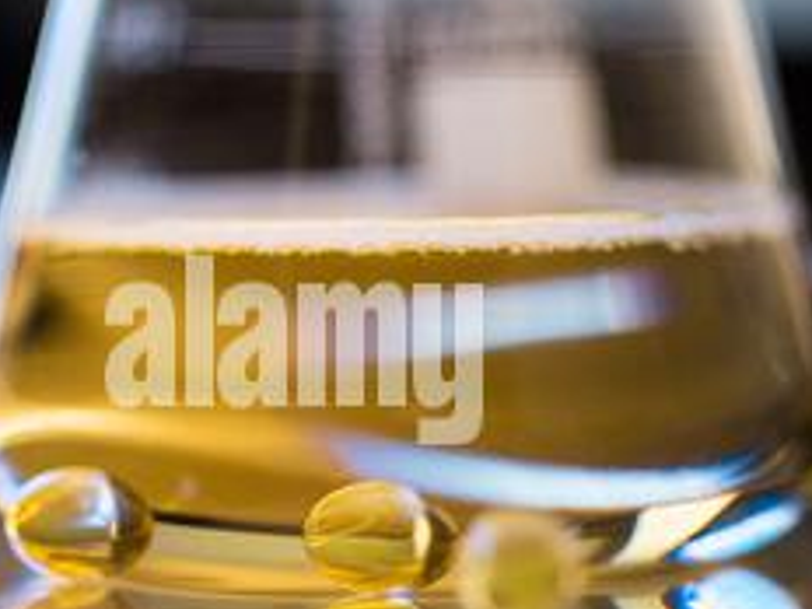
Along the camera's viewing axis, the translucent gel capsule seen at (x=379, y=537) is 35 cm out.
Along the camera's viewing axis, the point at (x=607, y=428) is 35 cm out.
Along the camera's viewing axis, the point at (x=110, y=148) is 37 cm out.
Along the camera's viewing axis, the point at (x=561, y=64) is 38 cm out.
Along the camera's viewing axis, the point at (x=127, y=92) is 37 cm out.
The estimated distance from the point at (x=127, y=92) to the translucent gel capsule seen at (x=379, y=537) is 6 cm.
